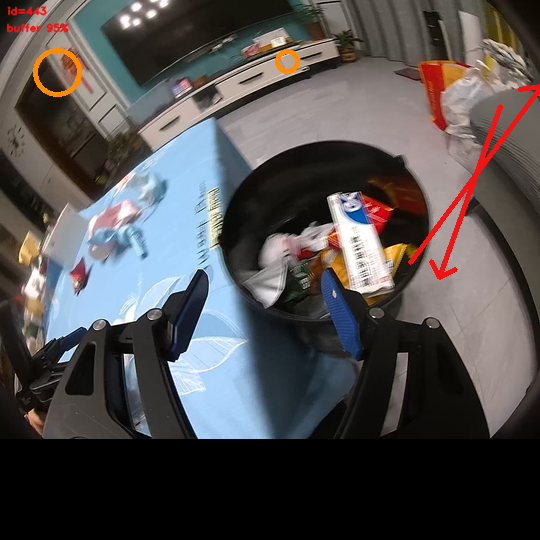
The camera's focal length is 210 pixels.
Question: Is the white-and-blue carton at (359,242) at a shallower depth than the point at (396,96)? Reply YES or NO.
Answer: YES

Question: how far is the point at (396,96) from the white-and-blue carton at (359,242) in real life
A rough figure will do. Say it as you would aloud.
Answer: one thousand three hundred fifty-seven millimetres

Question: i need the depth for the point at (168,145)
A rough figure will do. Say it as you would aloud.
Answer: five hundred thirty-five millimetres

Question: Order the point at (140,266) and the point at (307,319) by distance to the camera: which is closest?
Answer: the point at (307,319)

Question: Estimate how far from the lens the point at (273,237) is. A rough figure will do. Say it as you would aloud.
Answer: three hundred one millimetres

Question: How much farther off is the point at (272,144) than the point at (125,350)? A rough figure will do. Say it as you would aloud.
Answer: one thousand sixty millimetres

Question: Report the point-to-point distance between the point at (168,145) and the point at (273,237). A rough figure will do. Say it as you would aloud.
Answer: four hundred fifty millimetres

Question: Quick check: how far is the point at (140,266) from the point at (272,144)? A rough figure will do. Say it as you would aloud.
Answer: one thousand six millimetres

